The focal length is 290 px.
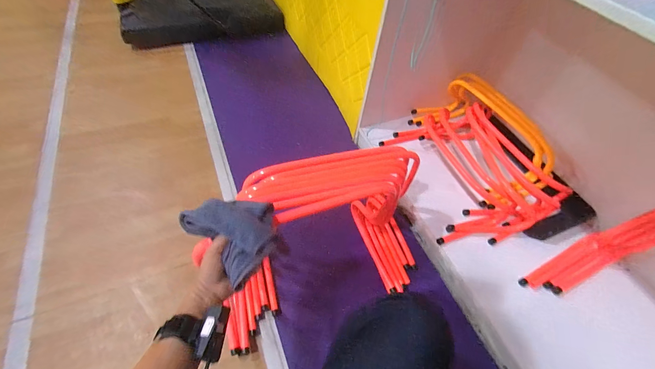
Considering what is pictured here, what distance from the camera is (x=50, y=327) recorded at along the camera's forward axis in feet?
2.66

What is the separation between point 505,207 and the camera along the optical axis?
3.139 feet

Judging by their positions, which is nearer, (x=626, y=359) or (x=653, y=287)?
(x=626, y=359)

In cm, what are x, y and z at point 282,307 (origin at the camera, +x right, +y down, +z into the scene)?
(-13.5, 36.6, 86.2)

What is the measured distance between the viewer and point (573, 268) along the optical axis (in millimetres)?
889

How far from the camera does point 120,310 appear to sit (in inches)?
32.52

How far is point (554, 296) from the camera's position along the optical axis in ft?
2.75

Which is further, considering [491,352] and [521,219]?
[521,219]

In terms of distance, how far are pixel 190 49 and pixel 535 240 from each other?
180.3cm

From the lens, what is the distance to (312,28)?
141.0cm

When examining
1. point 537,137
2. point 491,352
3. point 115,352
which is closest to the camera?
point 115,352

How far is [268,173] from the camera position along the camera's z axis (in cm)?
70.2

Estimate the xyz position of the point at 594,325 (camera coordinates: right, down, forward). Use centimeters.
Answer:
(73.8, 38.9, 79.7)

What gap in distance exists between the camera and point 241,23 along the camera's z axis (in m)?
1.65

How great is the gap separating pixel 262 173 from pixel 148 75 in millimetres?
1152

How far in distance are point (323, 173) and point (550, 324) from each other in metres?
0.77

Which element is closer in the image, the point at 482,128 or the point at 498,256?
the point at 498,256

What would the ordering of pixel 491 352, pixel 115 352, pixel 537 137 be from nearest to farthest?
pixel 115 352 → pixel 491 352 → pixel 537 137

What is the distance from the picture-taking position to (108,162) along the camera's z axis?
1.20 metres

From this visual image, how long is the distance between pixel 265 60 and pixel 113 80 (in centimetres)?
73.5

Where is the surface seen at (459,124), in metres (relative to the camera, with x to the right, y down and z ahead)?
(0.519, -0.238, 1.140)

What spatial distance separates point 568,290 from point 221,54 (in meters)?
1.78

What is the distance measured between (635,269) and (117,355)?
5.148 feet
